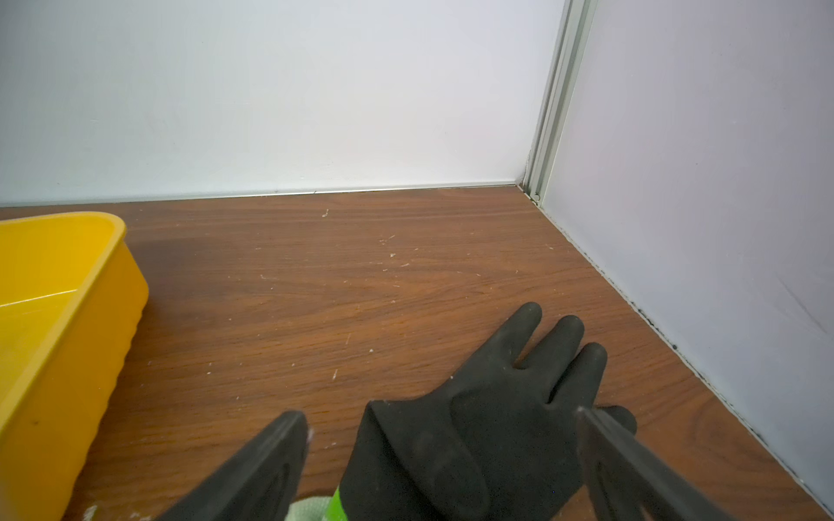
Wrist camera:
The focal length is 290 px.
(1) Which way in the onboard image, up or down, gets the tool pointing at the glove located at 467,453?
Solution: Down.
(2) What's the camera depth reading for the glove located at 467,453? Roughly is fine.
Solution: 16cm.
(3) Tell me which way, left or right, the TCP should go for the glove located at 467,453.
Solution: Right.
